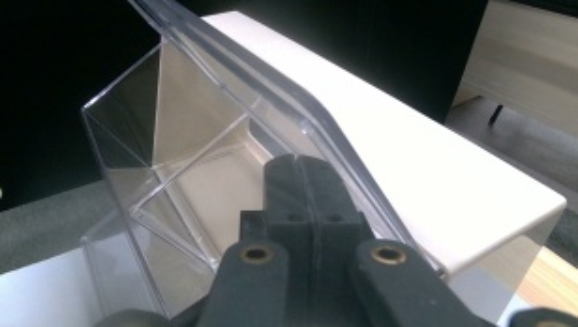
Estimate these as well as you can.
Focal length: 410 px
Determine the distance from the box located at x=164, y=173 to the spot at pixel x=282, y=264. Answer: 30.9 centimetres
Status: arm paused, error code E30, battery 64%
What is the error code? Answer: E30
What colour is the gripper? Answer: Dark grey
camera to the spot at pixel x=156, y=145 distance pls Answer: 35.5 centimetres
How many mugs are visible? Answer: None
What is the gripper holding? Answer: The gripper doesn't appear to be holding anything; its fingers are closed together.
